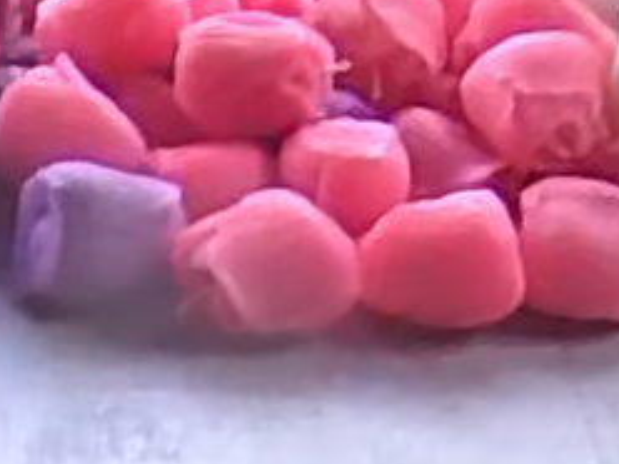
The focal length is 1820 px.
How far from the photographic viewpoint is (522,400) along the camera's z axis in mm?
460

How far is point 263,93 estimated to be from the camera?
1.661ft

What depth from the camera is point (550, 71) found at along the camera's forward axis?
0.518m

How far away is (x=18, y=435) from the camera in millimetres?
413

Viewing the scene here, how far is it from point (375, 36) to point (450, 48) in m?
0.027

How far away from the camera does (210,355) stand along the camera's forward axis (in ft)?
1.504

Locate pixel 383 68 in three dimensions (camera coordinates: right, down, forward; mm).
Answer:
(22, -49, 549)

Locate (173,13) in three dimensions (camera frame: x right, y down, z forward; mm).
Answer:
(-40, -65, 537)

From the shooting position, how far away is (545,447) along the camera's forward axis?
17.26 inches

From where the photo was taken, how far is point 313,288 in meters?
0.465

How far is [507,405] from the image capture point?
0.457m

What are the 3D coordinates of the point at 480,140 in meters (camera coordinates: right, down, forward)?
(0.048, -0.026, 0.526)

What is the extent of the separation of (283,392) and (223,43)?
0.117 m

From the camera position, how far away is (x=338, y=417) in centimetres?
44.0

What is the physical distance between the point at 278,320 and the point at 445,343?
46 millimetres

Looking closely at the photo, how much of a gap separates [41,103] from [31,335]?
0.075 m
